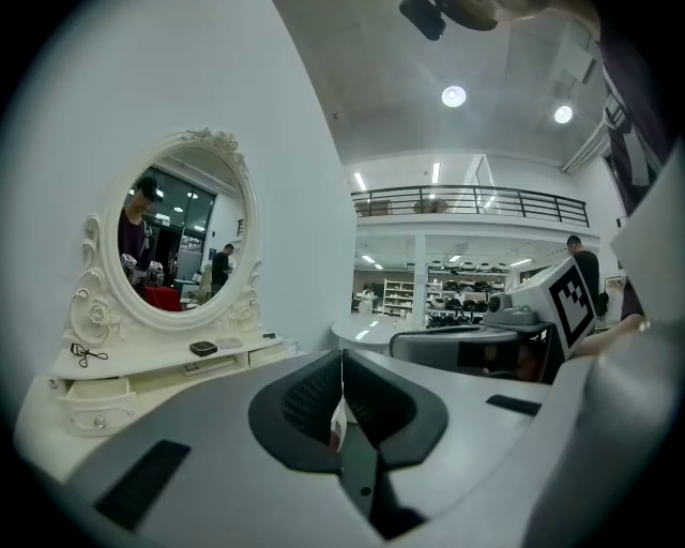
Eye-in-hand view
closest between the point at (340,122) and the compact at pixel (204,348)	compact at pixel (204,348)
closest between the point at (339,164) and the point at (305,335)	point at (305,335)
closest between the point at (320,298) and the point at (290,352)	point at (290,352)
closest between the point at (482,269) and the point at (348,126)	point at (482,269)
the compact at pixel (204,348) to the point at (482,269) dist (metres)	4.62
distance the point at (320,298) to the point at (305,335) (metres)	0.32
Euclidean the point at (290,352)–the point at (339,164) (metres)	1.74
